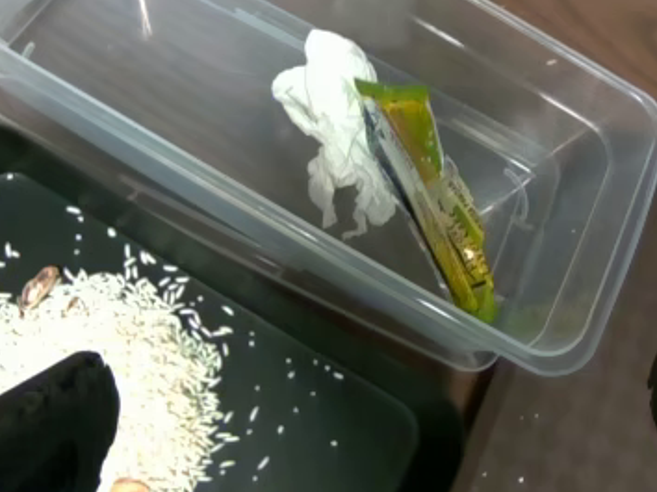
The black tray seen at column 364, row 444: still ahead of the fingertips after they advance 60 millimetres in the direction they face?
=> yes
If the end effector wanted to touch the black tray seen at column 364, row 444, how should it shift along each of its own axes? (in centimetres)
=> left: 1 centimetre, down: 18 centimetres, forward: 13 centimetres
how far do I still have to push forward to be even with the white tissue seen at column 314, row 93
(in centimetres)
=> 23 centimetres
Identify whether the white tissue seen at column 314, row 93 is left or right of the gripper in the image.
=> left
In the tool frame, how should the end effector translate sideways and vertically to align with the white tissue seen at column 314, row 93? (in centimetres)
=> left: 3 centimetres, down: 3 centimetres
